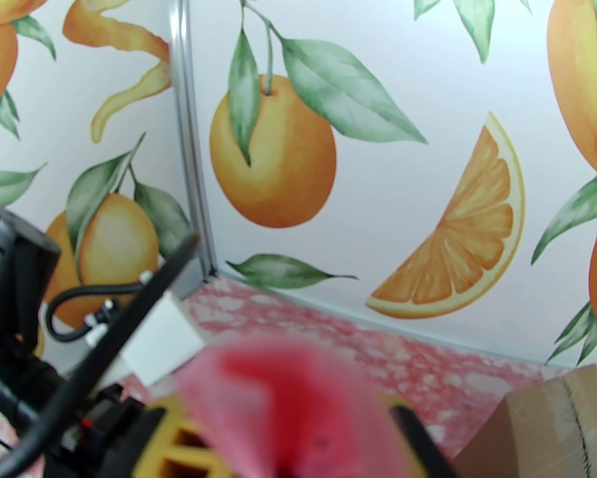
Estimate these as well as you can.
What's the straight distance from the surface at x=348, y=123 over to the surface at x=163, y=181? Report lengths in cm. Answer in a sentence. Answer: The surface at x=348, y=123 and the surface at x=163, y=181 are 38.6 centimeters apart.
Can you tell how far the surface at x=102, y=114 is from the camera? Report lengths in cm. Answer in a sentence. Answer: The z-distance from the camera to the surface at x=102, y=114 is 45.8 centimeters.
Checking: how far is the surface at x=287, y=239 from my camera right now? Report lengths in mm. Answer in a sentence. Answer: In camera coordinates, the surface at x=287, y=239 has a depth of 576 millimeters.
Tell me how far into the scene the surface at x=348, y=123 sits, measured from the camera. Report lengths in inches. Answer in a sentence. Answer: From the lens, the surface at x=348, y=123 is about 16.9 inches away.
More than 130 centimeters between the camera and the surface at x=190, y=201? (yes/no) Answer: no
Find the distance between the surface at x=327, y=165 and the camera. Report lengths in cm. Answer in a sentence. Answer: The z-distance from the camera to the surface at x=327, y=165 is 47.4 centimeters.
